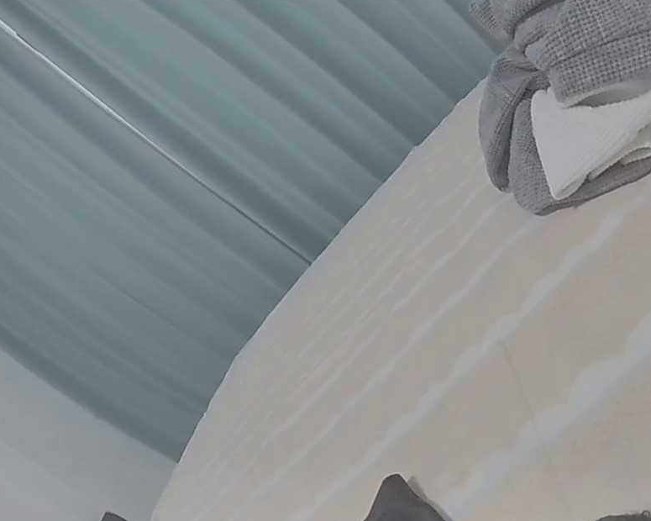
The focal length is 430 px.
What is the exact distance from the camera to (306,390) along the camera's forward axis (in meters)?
0.50

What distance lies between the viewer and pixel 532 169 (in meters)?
0.26

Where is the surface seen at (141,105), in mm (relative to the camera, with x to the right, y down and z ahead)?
(-680, -566, 1591)

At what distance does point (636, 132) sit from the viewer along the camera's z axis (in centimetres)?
18.1

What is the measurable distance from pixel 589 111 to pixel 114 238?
6.328 ft

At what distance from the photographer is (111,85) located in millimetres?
1576

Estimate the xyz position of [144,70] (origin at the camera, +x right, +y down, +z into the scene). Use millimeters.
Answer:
(-661, -677, 1536)

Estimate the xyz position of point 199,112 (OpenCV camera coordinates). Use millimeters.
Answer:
(-454, -523, 1570)

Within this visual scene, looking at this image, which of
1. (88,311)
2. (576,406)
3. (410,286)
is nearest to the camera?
(576,406)

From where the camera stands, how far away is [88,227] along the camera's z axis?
1838 mm

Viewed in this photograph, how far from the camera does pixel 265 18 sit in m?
1.40

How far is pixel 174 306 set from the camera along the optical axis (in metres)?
1.94

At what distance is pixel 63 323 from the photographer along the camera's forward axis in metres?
2.08

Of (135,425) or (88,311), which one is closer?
(88,311)

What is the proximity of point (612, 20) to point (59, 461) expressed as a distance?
2.76m

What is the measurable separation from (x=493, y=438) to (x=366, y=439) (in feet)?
0.41

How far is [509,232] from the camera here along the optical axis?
28.9 centimetres

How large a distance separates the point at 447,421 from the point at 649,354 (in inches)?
4.36

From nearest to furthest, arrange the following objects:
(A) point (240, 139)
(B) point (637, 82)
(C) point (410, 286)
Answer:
(B) point (637, 82) → (C) point (410, 286) → (A) point (240, 139)

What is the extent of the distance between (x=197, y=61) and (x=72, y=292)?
1.19 m

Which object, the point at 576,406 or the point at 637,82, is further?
the point at 637,82

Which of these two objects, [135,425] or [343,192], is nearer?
[343,192]

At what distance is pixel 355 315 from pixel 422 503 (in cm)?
34.2
